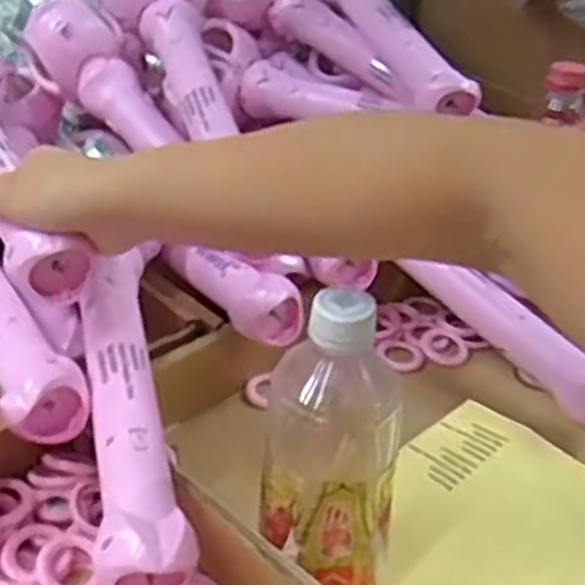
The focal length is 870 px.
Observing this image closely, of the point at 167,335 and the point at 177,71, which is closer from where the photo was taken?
the point at 167,335

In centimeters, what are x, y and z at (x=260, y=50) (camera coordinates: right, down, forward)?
(-3.1, -23.2, 82.5)

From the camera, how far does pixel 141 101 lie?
728 millimetres

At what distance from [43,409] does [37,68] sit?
364mm

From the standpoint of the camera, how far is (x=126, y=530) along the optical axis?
421 mm

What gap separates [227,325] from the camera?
0.617 m

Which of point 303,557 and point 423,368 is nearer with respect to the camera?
point 303,557

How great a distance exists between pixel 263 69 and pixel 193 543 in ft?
1.529

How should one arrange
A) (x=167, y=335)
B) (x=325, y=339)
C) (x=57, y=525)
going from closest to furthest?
(x=325, y=339), (x=57, y=525), (x=167, y=335)

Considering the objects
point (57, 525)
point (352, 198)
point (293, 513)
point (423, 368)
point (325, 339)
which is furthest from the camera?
point (423, 368)

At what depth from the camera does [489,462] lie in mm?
582

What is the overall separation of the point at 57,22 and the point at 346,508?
0.488 meters

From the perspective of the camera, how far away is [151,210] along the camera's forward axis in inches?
16.84

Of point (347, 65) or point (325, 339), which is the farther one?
point (347, 65)

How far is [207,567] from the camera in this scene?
1.612 feet

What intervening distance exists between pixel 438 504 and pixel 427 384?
127 millimetres

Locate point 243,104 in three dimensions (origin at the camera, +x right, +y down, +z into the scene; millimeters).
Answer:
(-45, -170, 781)

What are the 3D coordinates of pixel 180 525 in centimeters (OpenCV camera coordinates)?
(-5.6, 11.5, 44.1)

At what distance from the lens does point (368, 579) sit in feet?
1.548

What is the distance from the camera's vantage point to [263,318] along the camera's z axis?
0.600 metres

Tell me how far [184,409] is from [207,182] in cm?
24.5

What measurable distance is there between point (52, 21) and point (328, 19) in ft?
0.824

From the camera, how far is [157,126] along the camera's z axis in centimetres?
72.3
